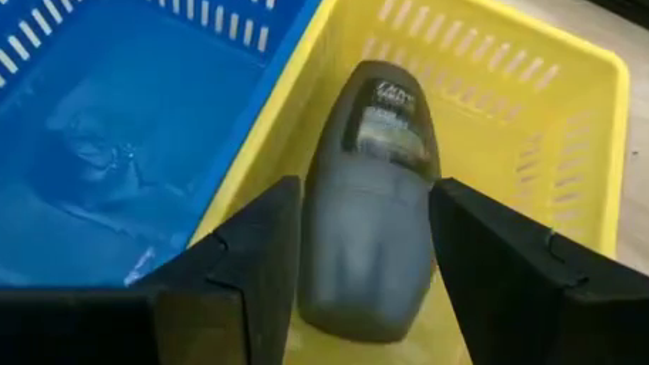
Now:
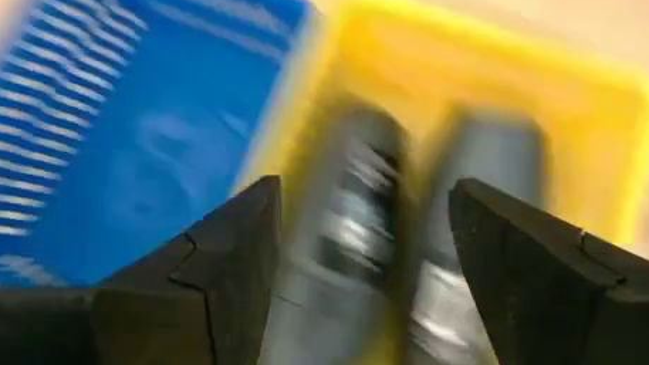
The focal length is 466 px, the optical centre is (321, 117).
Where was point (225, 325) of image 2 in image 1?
on the gripper
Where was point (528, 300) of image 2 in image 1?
on the gripper
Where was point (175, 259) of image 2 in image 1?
on the gripper
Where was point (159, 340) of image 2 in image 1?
on the gripper
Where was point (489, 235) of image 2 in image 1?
on the gripper
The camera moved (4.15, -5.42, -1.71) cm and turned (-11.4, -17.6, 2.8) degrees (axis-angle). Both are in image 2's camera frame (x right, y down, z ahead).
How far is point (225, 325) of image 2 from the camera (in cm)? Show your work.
Same point in image 1: it moves with the camera, so can't triangulate
Depth by eye ~ 6.6 cm
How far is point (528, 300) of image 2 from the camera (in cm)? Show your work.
Same point in image 1: it moves with the camera, so can't triangulate
Depth by eye ~ 7.4 cm
